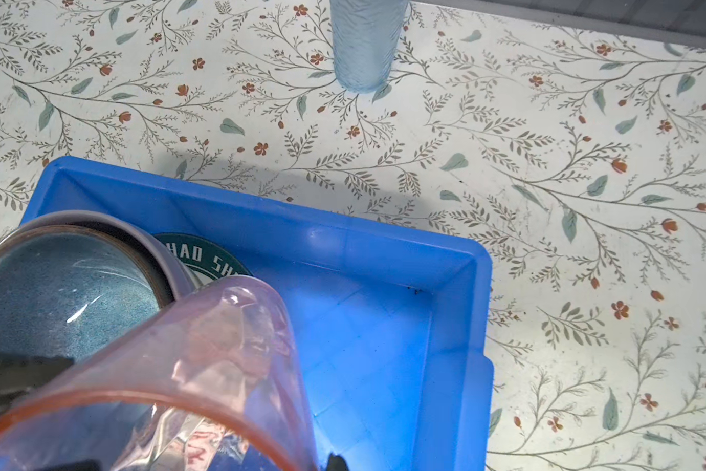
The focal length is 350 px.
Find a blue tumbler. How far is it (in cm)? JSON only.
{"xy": [366, 2], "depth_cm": 30.1}
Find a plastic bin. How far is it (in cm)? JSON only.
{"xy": [383, 290], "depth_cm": 34.0}
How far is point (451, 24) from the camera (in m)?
0.426
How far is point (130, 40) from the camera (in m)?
0.440
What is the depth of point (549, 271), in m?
0.344
